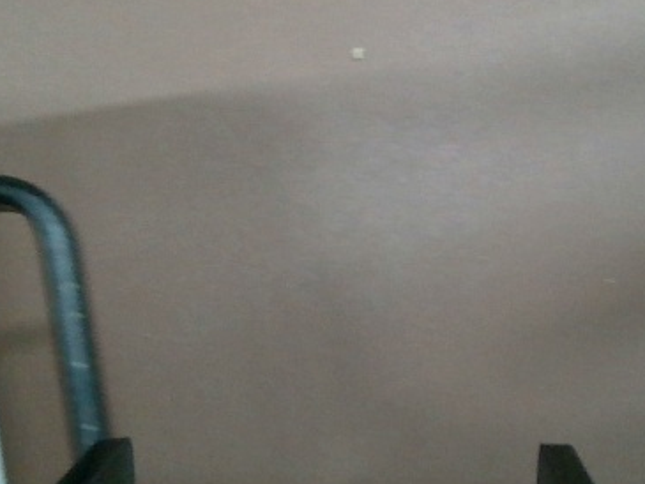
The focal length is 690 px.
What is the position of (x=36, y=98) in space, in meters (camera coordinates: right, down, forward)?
(-0.124, -0.063, 0.308)

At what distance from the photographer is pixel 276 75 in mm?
317

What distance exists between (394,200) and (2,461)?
0.198 metres

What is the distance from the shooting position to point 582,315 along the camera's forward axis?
316 mm

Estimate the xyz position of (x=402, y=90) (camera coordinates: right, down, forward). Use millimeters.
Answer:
(38, -72, 322)

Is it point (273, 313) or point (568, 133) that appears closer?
point (273, 313)

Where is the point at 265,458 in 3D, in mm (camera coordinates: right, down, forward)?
(-24, 93, 298)

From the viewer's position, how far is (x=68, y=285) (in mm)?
160

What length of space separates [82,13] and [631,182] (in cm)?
27.0

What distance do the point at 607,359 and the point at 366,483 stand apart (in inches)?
4.96

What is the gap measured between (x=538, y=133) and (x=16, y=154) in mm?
237

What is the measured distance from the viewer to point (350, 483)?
30.0 centimetres

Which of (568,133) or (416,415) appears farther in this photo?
(568,133)

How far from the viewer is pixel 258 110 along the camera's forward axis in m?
0.315

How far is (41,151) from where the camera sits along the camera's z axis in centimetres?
30.6

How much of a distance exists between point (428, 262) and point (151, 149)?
134 millimetres

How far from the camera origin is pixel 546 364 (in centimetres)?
31.2

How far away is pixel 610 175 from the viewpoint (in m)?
0.325

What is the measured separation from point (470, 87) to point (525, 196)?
0.194ft

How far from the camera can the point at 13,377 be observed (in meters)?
0.295
